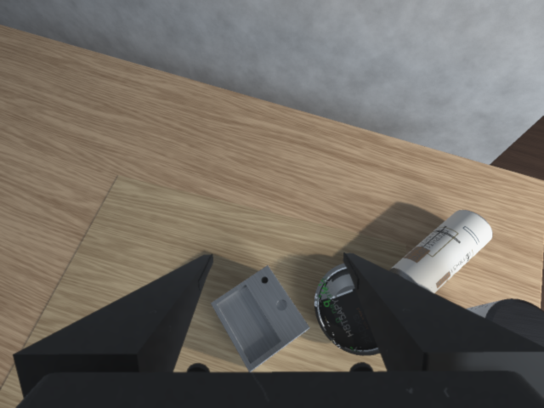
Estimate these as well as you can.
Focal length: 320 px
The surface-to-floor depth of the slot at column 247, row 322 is 1.1 centimeters.
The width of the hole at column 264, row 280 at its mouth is 0.8 centimeters.
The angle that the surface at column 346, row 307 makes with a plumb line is 90°.
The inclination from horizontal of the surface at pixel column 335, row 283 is 42°.
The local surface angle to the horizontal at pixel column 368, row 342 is 43°.
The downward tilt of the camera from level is 65°.
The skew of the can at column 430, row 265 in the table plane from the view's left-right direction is 38°.
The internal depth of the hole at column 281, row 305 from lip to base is 0.5 centimeters.
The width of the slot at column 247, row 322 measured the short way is 4.0 centimeters.
